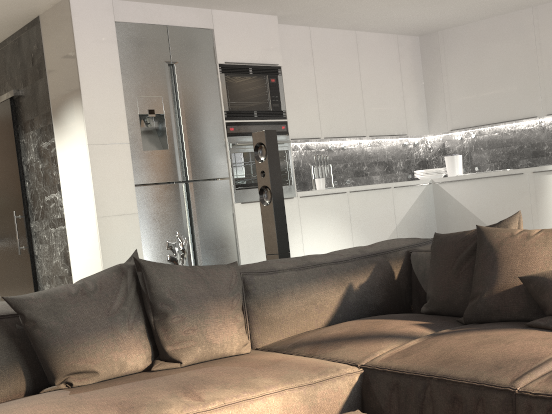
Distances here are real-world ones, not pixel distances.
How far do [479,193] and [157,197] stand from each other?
10.8 ft

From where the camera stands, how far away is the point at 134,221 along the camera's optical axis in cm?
651

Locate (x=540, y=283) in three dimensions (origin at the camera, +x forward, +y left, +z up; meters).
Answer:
(2.76, -0.85, -0.25)

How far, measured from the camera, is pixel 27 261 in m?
7.60

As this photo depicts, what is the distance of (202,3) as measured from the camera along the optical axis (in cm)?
688

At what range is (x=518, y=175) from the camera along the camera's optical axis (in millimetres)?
7990

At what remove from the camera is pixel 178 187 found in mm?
6776

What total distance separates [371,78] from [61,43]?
325 centimetres

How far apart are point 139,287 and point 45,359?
39cm

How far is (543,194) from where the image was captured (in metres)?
7.80

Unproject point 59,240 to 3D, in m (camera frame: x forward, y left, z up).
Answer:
(6.99, 1.65, -0.26)

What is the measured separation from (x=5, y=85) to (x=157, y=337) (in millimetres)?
5305

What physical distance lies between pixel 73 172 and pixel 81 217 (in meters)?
0.33

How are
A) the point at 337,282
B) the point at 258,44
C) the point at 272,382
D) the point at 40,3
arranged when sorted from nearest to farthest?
the point at 272,382 < the point at 337,282 < the point at 40,3 < the point at 258,44

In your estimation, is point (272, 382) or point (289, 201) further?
point (289, 201)

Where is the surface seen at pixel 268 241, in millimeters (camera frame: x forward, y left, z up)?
(4173, 32, -164)

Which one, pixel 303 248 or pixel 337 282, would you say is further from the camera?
pixel 303 248

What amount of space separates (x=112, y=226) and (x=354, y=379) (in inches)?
155

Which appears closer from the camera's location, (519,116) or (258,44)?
(258,44)

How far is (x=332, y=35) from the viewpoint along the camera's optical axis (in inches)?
328

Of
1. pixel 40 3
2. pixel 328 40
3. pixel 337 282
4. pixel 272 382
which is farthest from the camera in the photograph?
pixel 328 40

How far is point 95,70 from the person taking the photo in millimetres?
6399

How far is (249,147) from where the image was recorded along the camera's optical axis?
7254 millimetres
